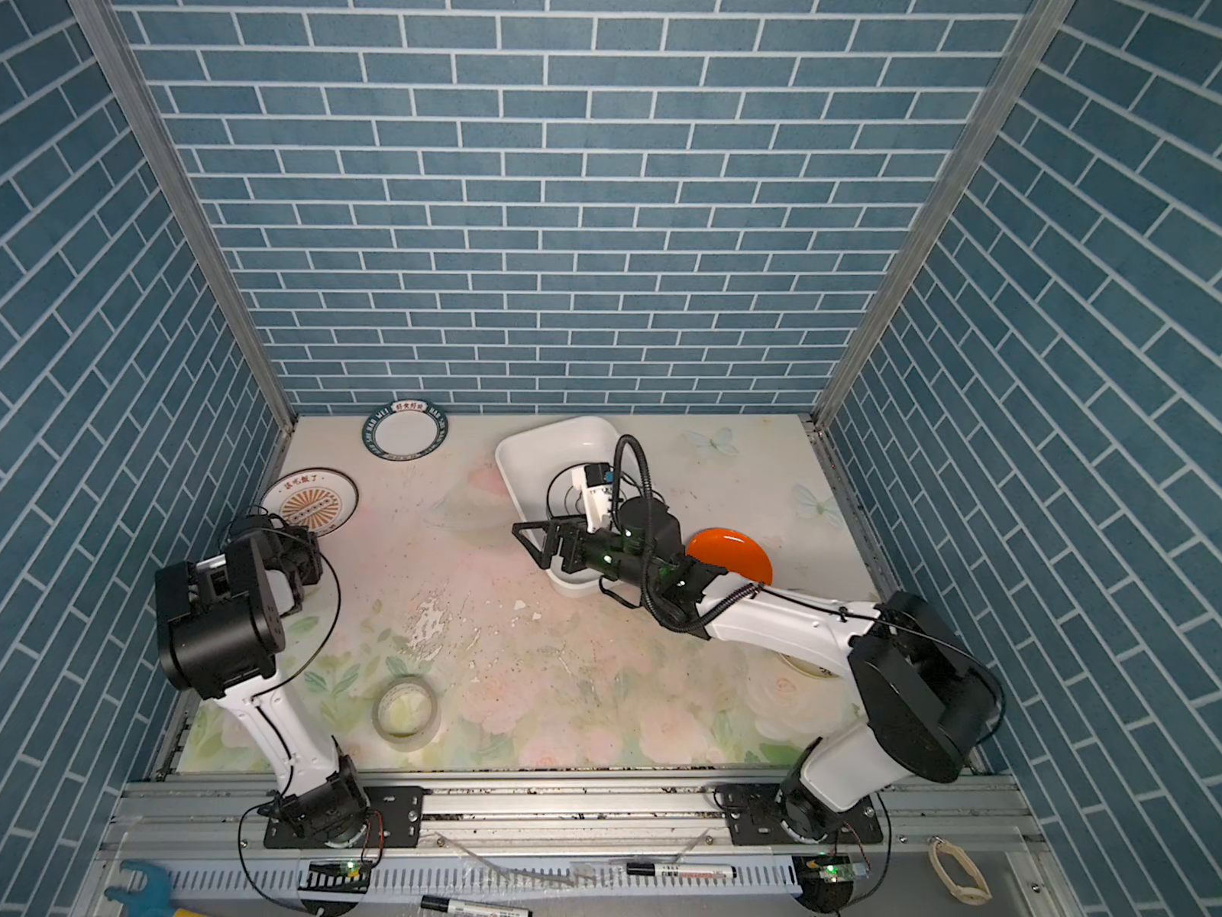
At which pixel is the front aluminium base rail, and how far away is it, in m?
(589, 845), 0.741 m
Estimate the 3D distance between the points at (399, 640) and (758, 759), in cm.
56.8
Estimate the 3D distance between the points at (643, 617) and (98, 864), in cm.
82.1
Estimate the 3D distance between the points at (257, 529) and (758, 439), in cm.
99.7
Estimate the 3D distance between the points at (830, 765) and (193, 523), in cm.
97.6
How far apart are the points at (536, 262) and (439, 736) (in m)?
0.790
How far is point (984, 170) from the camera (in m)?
0.843
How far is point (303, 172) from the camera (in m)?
0.890
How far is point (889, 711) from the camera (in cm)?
45.5
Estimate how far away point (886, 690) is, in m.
0.447
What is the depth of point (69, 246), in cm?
68.9
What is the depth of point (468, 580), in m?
0.994
